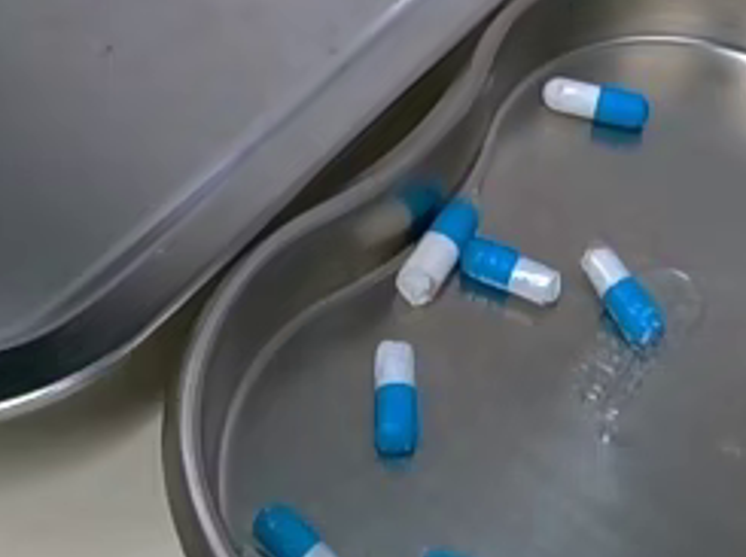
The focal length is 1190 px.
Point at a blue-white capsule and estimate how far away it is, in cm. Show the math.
Location: (497, 266)
Endpoints: (463, 252), (559, 292)
Span in the image = √((559 − 463)² + (292 − 252)²) = 104 px
Actual span ≈ 1.9 cm
Depth = focal length × actual span / span in the image = 1190 × 1.9 / 104 = 21.7 cm
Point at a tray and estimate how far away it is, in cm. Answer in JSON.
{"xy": [647, 485], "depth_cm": 20.0}
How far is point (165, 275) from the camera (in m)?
0.204
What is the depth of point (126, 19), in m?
0.280
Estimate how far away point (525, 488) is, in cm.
20.0
